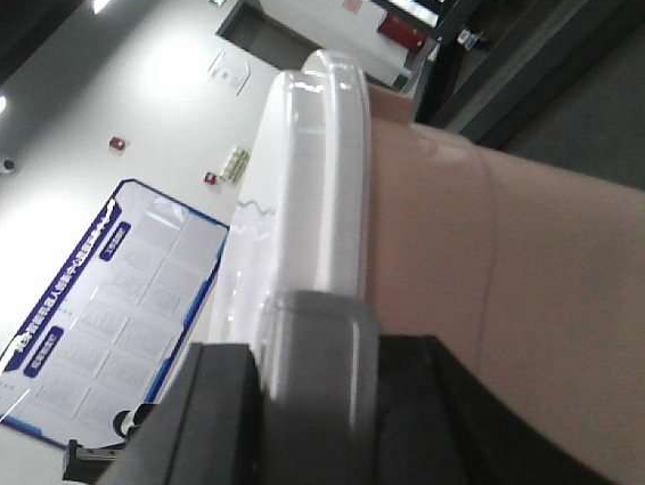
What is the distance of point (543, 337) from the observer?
0.147 metres

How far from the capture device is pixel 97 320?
261.4cm

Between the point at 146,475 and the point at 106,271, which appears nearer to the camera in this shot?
the point at 146,475

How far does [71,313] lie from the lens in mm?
2581

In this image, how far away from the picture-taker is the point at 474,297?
0.467ft

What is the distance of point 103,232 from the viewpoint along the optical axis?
2.740 meters

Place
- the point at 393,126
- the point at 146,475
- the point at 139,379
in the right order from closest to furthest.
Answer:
the point at 146,475 < the point at 393,126 < the point at 139,379

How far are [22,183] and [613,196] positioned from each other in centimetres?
294.8

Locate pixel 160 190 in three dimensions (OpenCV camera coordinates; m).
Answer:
(-0.848, -0.275, 2.924)

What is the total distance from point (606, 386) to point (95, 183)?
2940 mm

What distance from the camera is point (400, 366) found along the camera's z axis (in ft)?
0.318

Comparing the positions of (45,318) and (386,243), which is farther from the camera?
(45,318)

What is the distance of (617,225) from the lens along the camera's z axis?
168 mm

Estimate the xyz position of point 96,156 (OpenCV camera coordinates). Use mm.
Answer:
(-1152, -436, 2847)

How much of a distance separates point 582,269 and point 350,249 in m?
0.079

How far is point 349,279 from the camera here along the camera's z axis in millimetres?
111

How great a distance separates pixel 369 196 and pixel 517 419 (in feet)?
0.187

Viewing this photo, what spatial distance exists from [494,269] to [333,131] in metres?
0.056

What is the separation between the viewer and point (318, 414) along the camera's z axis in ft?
0.304

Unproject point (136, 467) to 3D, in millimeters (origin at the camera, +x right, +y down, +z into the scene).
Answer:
(-25, 31, 78)

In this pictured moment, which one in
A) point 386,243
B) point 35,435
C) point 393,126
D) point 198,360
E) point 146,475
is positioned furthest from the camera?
point 35,435

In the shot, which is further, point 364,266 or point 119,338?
point 119,338

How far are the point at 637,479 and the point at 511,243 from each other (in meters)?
0.070
